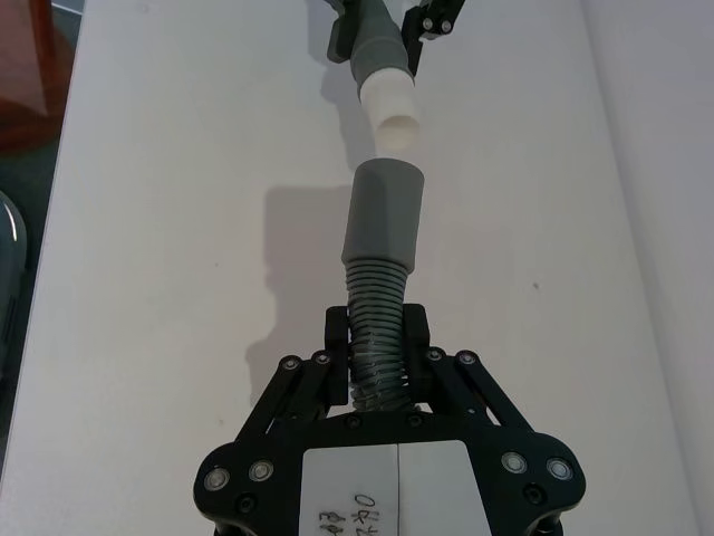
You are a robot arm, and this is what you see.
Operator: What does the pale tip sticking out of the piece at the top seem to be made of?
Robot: It looks like smooth white plastic.
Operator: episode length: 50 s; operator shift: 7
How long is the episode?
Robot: The episode is 50 seconds long.
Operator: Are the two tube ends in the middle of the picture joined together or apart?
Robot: They are apart, lined up end to end but not connected.
Operator: How far does the camera sit from the point at (360, 24)?
Robot: 7.8in
Operator: Where along the depth axis is the white label @ (396, 491), counting from the camera?
Robot: 3.8in
Operator: I need to know if the point at (251, 197) is closer than 17in to the camera. Return a boolean.
Robot: true
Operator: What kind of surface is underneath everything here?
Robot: It is a plain, smooth white surface, like a tabletop.
